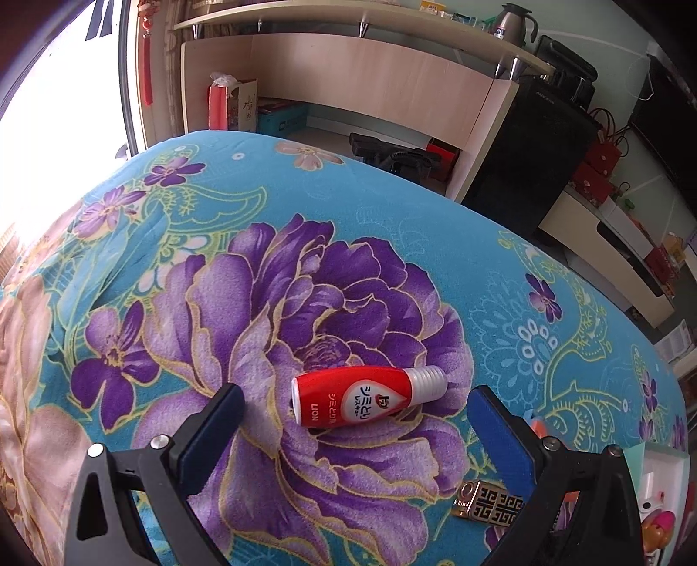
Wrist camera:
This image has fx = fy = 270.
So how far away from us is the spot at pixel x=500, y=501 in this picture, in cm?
around 9.2 centimetres
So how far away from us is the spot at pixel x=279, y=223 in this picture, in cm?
around 18.0 centimetres
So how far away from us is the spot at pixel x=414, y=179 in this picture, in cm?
around 94.7 centimetres
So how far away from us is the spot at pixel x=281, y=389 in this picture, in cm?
around 12.0 centimetres
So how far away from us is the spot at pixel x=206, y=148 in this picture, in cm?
around 22.7 centimetres
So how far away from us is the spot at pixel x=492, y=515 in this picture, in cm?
around 8.8 centimetres
